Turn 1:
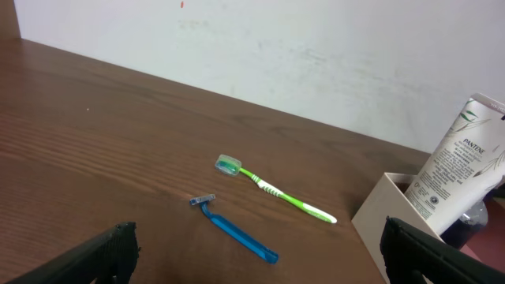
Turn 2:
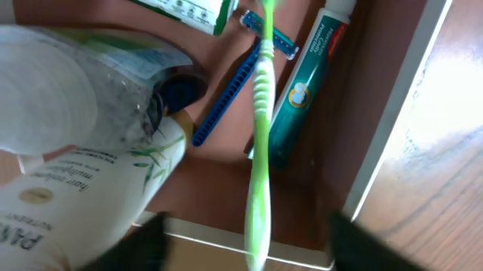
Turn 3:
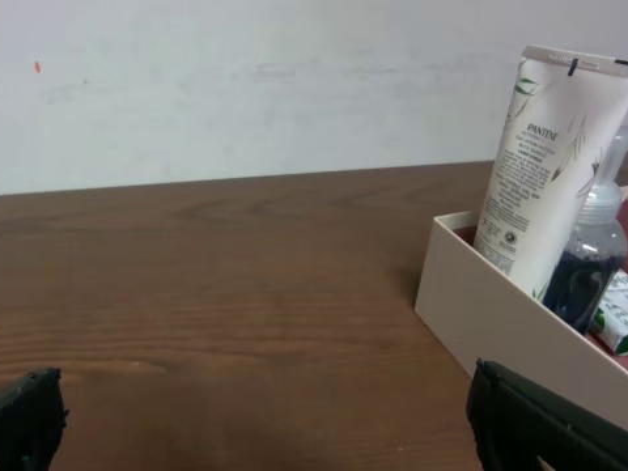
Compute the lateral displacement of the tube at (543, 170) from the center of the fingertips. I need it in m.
Right 0.162 meters

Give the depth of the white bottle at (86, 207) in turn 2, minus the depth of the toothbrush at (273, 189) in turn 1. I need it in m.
-0.262 meters

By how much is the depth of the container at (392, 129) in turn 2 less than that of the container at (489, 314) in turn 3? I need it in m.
0.168 meters

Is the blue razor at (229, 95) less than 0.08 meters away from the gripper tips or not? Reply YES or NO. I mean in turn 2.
NO

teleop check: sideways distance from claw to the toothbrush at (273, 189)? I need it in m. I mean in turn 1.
Right 0.027 meters

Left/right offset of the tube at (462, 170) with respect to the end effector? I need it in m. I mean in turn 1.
Right 0.197 meters

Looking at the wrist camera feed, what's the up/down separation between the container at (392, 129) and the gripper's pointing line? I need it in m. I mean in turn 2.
Up 0.030 meters

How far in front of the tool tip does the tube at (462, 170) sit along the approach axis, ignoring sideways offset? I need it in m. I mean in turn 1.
0.133 meters

